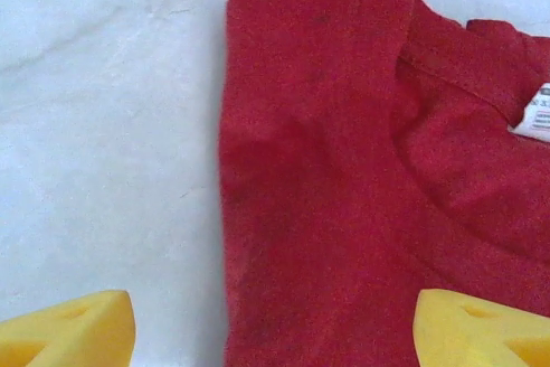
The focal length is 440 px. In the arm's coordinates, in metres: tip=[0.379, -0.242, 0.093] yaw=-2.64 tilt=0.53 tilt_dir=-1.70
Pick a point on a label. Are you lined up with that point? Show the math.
Label: at (539, 123)
Going straight down, the gripper lands at: (206, 236)
Offset right in the image: about 0.123 m
Offset up in the image: about 0.041 m
Image right, in the arm's axes = (cos(yaw), sin(yaw)) = (cos(-2.64), sin(-2.64)) = (-0.877, -0.481)
Image up, in the arm's axes = (-sin(yaw), cos(yaw)) = (0.481, -0.877)
Move = offset right * image right + offset up * image up = 0.123 * (-0.877, -0.481) + 0.041 * (0.481, -0.877) = (-0.088, -0.095) m
Goal = tip + move = (0.379, -0.242) + (-0.088, -0.095) = (0.291, -0.337) m
Distance to move = sqrt((-0.088)^2 + (-0.095)^2) = 0.129 m
Lined up (within 0.02 m)? 0.129 >= 0.02, so no
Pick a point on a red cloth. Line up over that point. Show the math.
Red cloth: at (378, 179)
Going straight down, the gripper lands at: (206, 236)
Offset right in the image: about 0.061 m
Offset up in the image: about 0.020 m
Image right, in the arm's axes = (cos(yaw), sin(yaw)) = (cos(-2.64), sin(-2.64)) = (-0.877, -0.481)
Image up, in the arm's axes = (-sin(yaw), cos(yaw)) = (0.481, -0.877)
Move = offset right * image right + offset up * image up = 0.061 * (-0.877, -0.481) + 0.020 * (0.481, -0.877) = (-0.044, -0.047) m
Goal = tip + move = (0.379, -0.242) + (-0.044, -0.047) = (0.335, -0.289) m
Distance to move = sqrt((-0.044)^2 + (-0.047)^2) = 0.064 m
Lined up before moving (within 0.02 m)? 0.064 >= 0.02, so no
